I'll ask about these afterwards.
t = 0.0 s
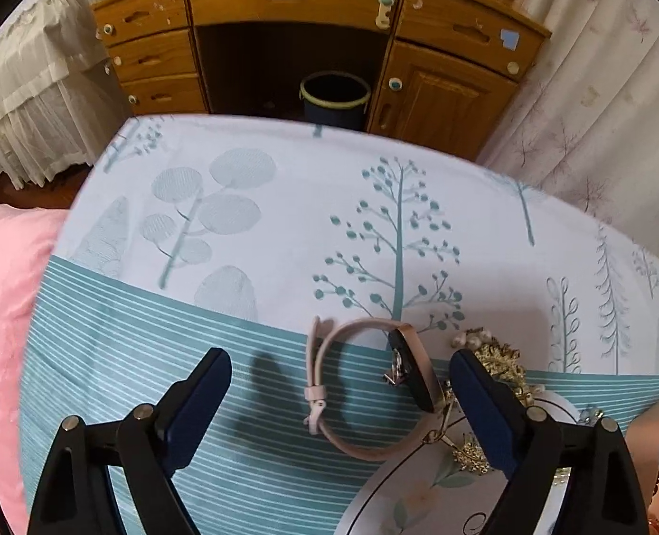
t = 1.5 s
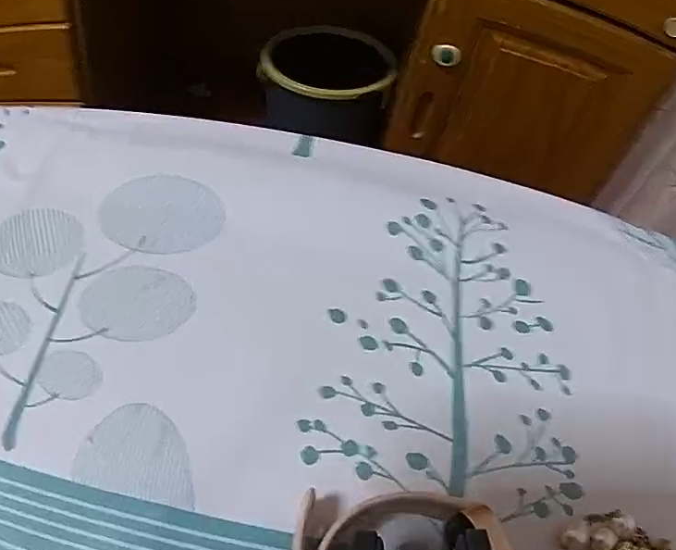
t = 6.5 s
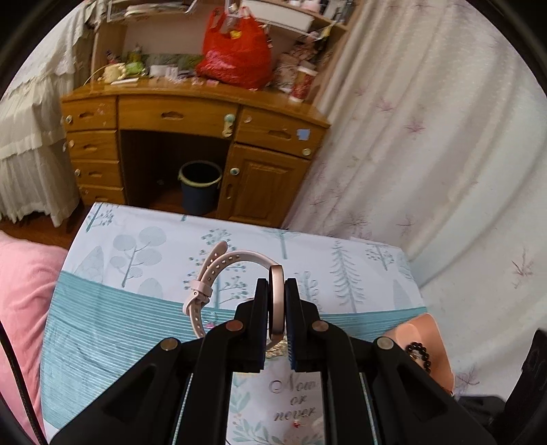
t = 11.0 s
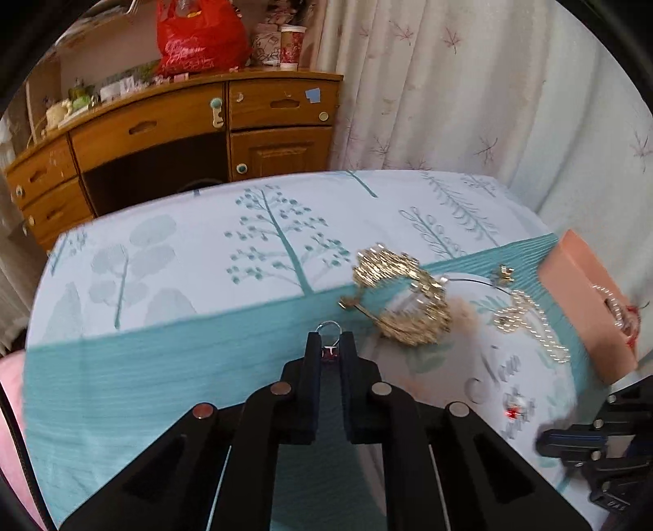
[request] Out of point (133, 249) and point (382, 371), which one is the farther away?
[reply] point (133, 249)
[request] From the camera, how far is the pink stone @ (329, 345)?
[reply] 13.4 cm
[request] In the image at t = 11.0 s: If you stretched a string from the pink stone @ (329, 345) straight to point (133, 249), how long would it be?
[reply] 16.7 cm
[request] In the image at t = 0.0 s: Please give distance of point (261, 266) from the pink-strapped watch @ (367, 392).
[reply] 8.5 cm
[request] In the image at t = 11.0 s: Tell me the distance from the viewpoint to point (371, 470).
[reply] 9.3 cm
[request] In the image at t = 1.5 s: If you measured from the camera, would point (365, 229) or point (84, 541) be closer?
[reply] point (84, 541)
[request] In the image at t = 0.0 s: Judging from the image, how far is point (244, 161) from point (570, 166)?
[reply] 54.5 cm
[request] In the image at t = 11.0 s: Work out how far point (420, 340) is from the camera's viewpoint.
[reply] 13.8 cm
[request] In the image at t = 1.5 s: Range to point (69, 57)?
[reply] 78.0 cm
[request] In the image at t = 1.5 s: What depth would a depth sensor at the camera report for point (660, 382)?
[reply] 17.7 cm
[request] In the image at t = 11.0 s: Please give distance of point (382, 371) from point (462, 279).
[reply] 10.7 cm
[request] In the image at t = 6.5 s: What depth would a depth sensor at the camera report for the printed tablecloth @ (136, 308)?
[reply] 20.7 cm
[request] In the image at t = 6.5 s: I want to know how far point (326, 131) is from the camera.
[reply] 74.8 cm
